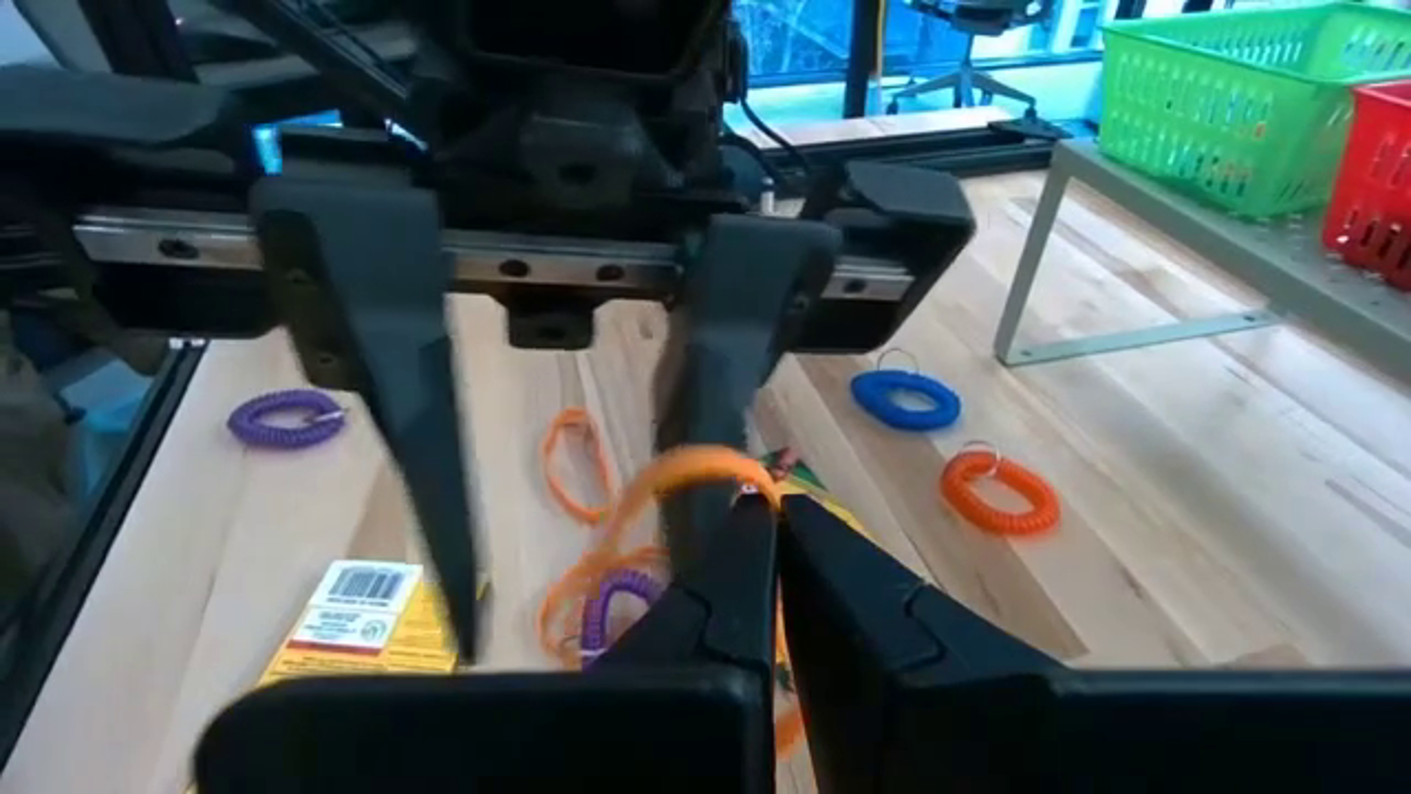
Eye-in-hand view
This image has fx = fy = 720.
(1) If the orange coil at (973, 464) is tapped gently on its right side as the camera sees it, so it shifts a bit, are the purple coil at (252, 422) and the orange coil at (973, 464) further apart or closer together afterwards?
Solution: closer together
(2) If a grasp were aimed at the exact centre of this view, on which side of the purple coil at (252, 422) would the gripper close, left or right?
Solution: right
